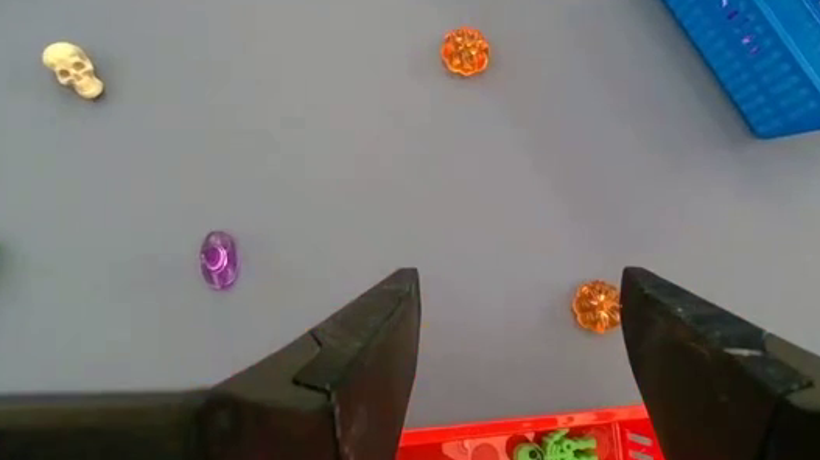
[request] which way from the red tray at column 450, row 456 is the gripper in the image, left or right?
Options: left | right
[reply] right
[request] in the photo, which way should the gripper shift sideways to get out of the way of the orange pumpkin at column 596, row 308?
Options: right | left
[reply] left
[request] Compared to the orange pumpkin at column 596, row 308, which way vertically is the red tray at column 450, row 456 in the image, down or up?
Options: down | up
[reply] down
